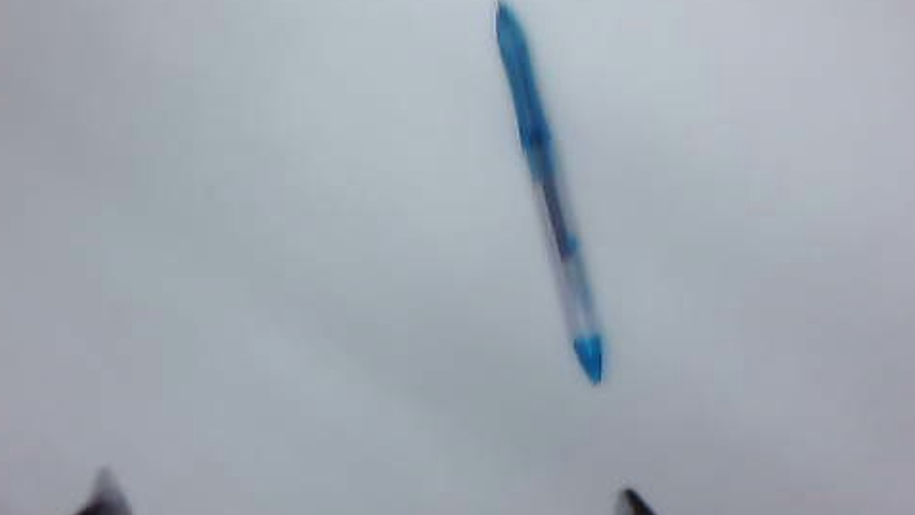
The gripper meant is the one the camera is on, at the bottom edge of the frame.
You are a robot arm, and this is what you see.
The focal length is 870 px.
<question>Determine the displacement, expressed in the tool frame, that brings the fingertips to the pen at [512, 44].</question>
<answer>right 1.0 in, down 1.7 in and forward 8.9 in</answer>
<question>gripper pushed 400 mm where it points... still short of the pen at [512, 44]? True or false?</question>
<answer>false</answer>
